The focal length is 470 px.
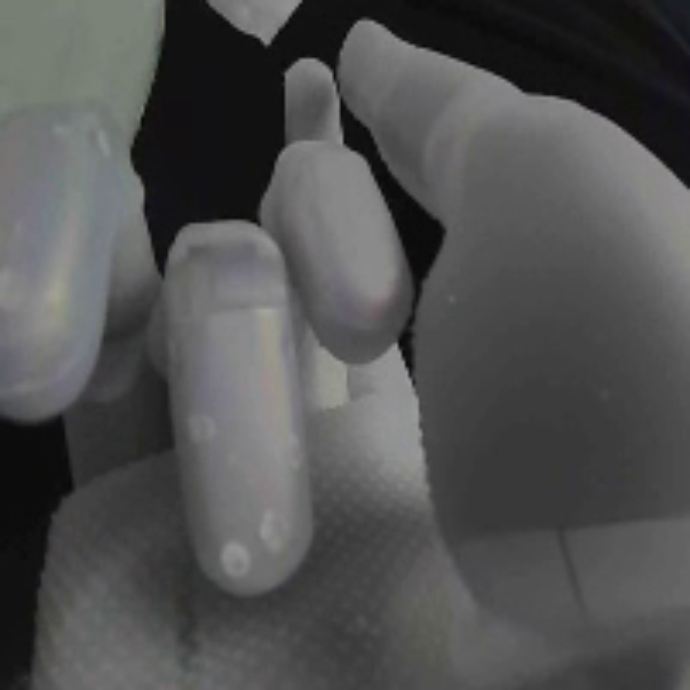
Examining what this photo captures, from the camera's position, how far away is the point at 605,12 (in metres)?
0.92

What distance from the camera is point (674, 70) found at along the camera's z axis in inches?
37.00

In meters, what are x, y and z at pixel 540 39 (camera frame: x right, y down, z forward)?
(0.428, -0.528, 0.850)

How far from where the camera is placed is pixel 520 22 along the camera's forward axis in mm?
845

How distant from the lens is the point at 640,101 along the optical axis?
2.916ft

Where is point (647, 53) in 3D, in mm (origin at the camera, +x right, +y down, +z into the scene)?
(795, -583, 927)

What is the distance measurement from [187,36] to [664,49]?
1209 millimetres

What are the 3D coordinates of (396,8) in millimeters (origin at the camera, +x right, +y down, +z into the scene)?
(88, -513, 778)

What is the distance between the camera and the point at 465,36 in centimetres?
80.3

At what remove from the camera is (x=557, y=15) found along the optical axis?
877mm

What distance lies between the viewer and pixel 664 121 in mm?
896

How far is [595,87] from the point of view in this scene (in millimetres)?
863

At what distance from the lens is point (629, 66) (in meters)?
0.90
